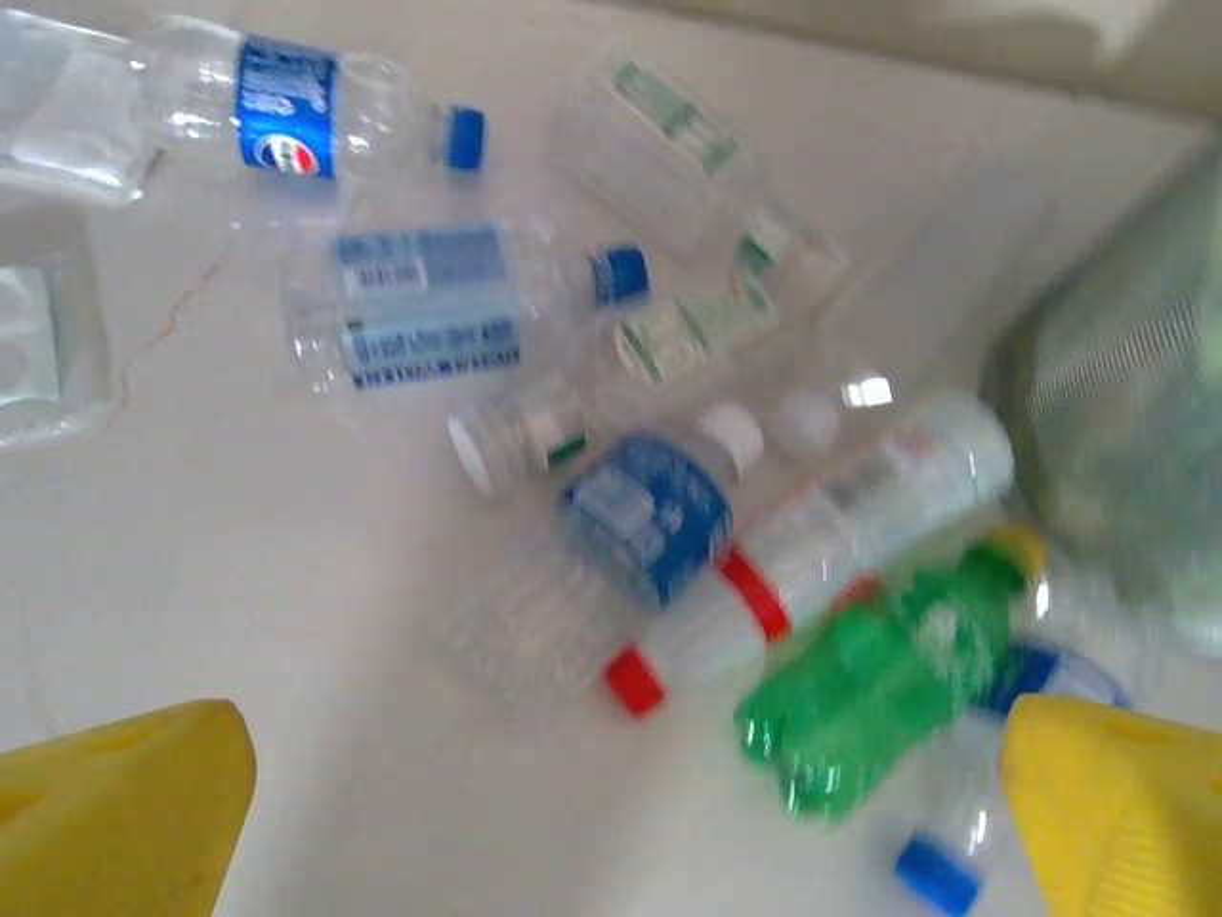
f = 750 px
If air were blown at the green crushed bottle at x=879, y=690 from the photo's middle outward, which way would the green crushed bottle at x=879, y=690 be pushed, right or left?
(A) left
(B) right
=> (B) right
To guide a person at the camera from the green crushed bottle at x=879, y=690 to the red cap at x=636, y=682, do I say go right or left?
(A) left
(B) right
=> (A) left
